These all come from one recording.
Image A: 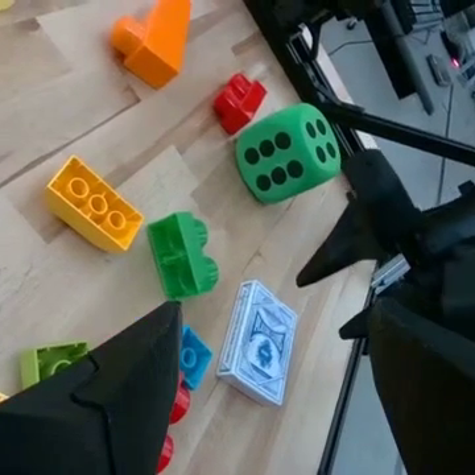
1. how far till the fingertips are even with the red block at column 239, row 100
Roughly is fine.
Around 36 cm
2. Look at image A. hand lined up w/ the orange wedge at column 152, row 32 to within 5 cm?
No
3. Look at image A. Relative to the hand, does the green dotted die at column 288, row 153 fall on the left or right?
Right
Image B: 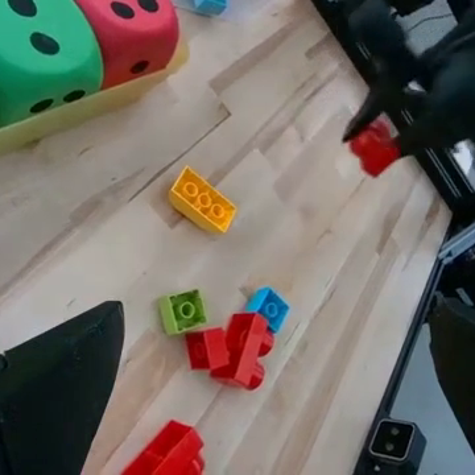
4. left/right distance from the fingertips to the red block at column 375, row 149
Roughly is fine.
Right: 12 cm
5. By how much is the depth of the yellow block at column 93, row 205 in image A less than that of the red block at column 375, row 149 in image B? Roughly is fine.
10 cm
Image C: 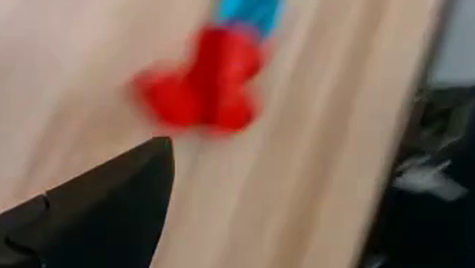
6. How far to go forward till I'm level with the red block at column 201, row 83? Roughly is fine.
Around 15 cm
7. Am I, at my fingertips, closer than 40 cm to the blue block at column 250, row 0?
Yes
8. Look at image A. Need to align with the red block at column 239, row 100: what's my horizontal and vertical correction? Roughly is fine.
Left: 1 cm / up: 4 cm
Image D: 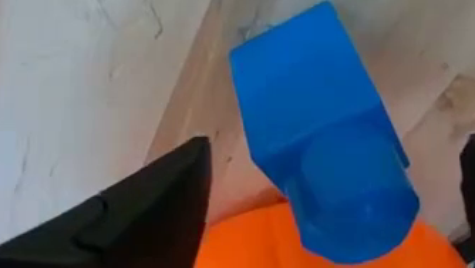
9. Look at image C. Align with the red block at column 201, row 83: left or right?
Left
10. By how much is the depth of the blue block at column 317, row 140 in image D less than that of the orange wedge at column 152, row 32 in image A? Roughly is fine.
25 cm
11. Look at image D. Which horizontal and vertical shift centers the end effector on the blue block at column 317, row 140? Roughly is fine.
Left: 0 cm / up: 1 cm
